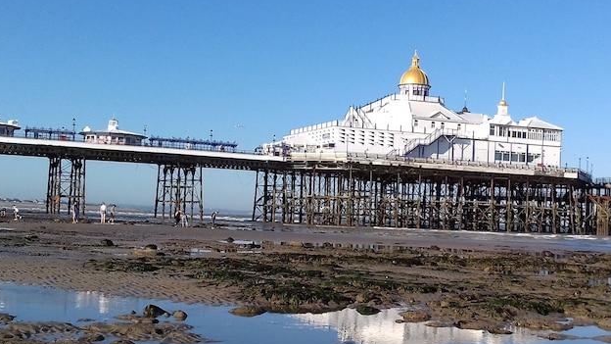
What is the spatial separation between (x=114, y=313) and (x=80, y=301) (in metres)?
1.45

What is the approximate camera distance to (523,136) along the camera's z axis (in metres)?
78.6

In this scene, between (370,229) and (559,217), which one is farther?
(559,217)

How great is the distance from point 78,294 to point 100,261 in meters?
7.66

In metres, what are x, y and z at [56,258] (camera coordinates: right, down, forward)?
(-7.86, 2.73, 23.15)

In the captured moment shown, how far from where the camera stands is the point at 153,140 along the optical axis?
2861 inches

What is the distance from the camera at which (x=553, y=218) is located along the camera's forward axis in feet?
230

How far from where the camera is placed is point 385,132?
7740 cm

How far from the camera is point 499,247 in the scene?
42138mm

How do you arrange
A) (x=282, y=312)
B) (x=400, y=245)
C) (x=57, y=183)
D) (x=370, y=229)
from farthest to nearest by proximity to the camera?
(x=57, y=183) > (x=370, y=229) > (x=400, y=245) > (x=282, y=312)

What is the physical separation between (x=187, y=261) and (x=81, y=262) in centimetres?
344

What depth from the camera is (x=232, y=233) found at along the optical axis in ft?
152

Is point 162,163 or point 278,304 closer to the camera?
point 278,304

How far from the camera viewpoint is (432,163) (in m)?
65.2

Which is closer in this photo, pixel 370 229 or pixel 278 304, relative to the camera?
pixel 278 304

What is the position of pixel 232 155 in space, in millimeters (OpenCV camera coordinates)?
(-6714, -1514, 67292)

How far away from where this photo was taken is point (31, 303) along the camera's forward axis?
1406 cm

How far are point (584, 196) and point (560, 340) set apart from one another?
2639 inches

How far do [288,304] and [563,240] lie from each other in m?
46.6

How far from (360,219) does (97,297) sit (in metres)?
65.1

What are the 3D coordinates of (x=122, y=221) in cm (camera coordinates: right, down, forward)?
(-1536, 416, 6158)

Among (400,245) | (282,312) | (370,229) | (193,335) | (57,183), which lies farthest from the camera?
(57,183)

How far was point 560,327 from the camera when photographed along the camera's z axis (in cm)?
1408
